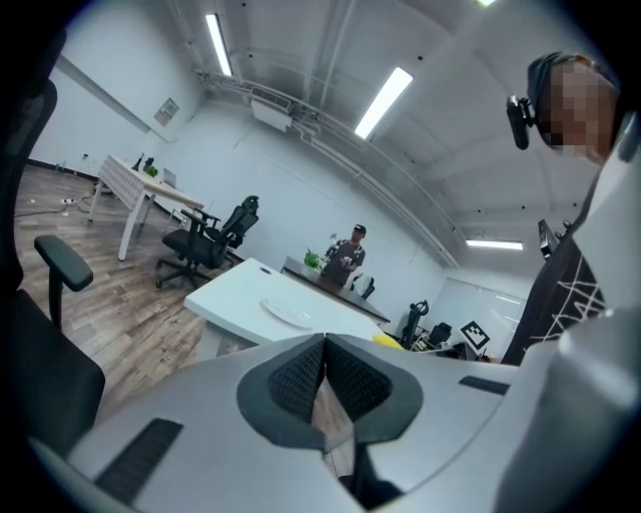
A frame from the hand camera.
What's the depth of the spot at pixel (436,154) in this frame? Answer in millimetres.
about 2142 mm
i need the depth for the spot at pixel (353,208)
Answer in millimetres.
about 3212 mm
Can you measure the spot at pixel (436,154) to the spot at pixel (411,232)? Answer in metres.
about 1.930 m
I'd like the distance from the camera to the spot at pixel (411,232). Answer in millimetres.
about 3541 mm
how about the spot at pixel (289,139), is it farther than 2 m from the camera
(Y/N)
Y
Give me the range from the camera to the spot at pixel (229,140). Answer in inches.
about 100.7 in
